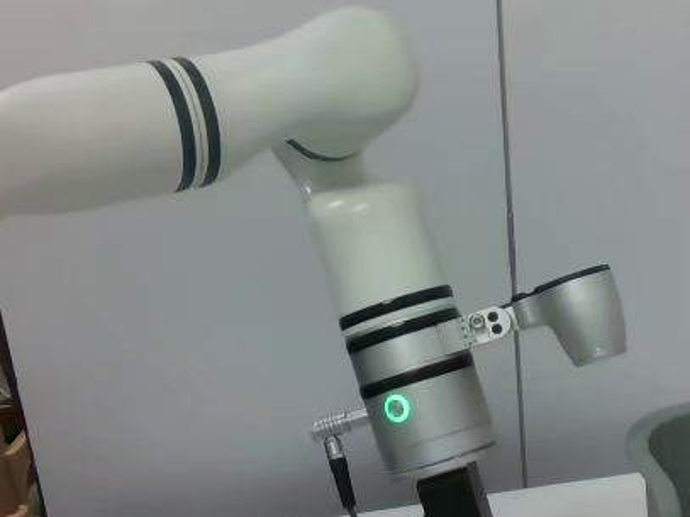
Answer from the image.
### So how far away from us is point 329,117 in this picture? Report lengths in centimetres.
47.6

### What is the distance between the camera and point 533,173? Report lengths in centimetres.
76.0

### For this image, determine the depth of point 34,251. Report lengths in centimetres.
77.1

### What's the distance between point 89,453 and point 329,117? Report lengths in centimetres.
45.2

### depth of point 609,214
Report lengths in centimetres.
77.0

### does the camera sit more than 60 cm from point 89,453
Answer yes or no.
Yes

